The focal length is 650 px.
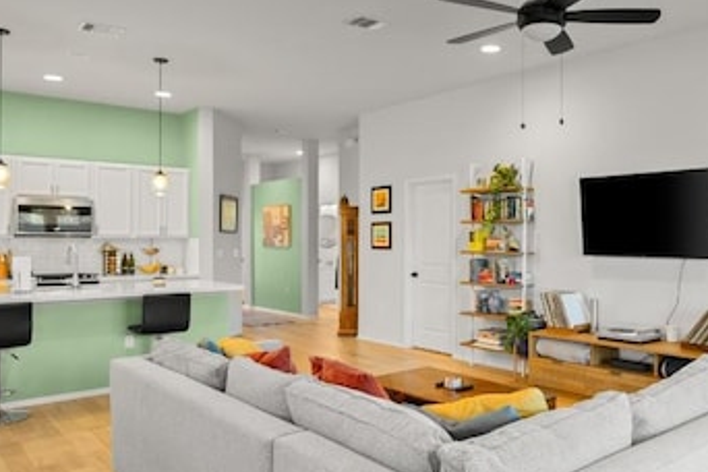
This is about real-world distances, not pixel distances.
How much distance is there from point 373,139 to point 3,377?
4489 mm

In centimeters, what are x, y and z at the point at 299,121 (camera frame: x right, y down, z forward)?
(-68, -155, 895)

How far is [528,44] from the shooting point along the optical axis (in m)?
5.20

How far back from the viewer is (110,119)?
8280 millimetres

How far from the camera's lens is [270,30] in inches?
202

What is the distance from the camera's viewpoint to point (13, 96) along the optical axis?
771 centimetres

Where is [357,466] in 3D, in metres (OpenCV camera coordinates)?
(0.02, 0.68, 1.93)

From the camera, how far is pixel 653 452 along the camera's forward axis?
1903mm

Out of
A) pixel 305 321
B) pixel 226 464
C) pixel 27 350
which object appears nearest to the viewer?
pixel 226 464

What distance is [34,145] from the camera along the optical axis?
25.6 feet

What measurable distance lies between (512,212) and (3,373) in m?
4.43

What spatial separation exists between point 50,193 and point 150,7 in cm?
364

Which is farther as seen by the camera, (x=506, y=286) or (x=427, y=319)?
(x=427, y=319)

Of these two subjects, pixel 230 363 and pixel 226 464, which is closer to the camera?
pixel 226 464

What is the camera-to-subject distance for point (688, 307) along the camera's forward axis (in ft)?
15.5

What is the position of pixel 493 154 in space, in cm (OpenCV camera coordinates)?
(143, -83, 639)

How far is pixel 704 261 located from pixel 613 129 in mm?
1377

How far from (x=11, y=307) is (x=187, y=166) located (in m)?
3.82

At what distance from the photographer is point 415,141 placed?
738 centimetres

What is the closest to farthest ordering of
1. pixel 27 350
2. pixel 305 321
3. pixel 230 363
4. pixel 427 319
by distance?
pixel 230 363 → pixel 27 350 → pixel 427 319 → pixel 305 321

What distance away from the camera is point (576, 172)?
18.3 ft

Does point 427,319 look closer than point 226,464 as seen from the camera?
No

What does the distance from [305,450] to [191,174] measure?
6784mm
